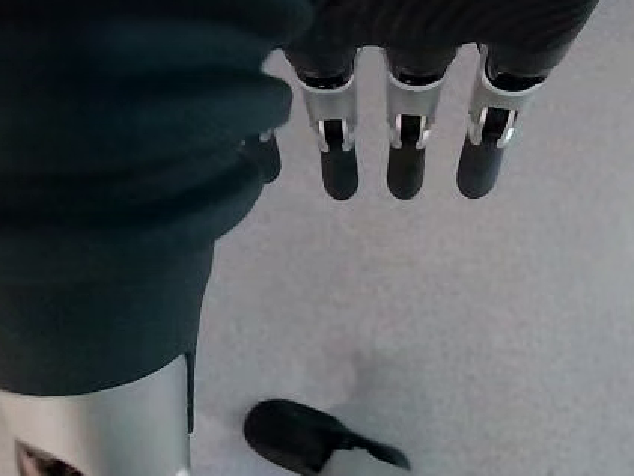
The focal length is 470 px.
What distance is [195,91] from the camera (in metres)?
0.066

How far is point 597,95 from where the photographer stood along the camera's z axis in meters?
0.680

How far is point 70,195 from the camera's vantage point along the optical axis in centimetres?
6.6

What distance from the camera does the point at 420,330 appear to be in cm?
57.0

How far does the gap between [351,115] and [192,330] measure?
0.328 ft

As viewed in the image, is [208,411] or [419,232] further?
[419,232]

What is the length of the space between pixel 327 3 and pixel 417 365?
0.527m

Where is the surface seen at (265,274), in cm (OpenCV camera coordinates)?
(-6.4, 4.8, 61.1)

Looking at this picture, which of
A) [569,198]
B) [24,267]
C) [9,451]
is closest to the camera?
[24,267]

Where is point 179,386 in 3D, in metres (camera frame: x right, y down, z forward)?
(-0.029, 0.032, 0.102)

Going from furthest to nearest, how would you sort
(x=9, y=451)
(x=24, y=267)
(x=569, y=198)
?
1. (x=569, y=198)
2. (x=9, y=451)
3. (x=24, y=267)

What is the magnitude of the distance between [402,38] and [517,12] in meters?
0.021

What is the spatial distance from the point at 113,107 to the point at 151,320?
0.037 metres

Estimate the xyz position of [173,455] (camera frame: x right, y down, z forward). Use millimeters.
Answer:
(-34, 52, 112)

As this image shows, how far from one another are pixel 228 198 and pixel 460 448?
53.4 cm

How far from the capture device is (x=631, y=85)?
683 millimetres

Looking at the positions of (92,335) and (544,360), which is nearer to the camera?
(92,335)

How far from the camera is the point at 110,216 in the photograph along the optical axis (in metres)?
0.068

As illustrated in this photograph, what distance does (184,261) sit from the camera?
7.8 centimetres

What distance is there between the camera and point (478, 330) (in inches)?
22.25

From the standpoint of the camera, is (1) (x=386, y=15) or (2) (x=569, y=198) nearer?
(1) (x=386, y=15)

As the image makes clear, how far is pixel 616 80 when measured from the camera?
2.253 ft

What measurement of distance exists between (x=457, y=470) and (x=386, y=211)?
33.3 cm
